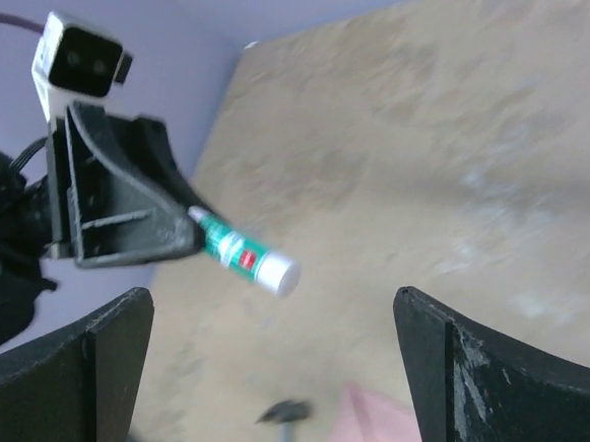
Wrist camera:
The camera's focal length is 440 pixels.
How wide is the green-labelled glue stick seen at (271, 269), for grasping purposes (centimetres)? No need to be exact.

Approximately 2cm.

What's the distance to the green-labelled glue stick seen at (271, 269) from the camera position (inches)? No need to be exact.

8in or so.

